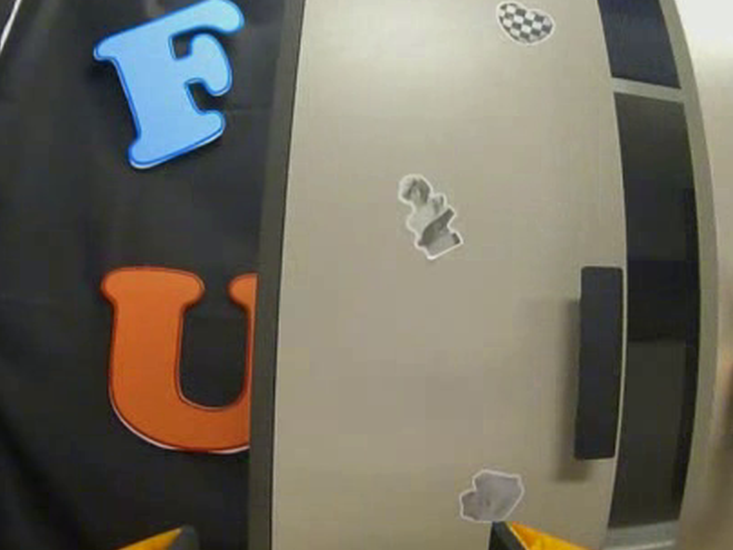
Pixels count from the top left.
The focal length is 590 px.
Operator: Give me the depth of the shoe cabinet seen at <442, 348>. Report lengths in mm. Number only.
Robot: 366
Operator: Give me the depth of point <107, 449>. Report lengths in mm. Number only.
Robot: 796
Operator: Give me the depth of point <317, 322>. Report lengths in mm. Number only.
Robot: 363
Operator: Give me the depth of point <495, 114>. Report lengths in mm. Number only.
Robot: 385
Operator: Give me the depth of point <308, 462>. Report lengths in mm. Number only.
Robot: 353
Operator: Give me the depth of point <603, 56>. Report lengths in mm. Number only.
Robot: 397
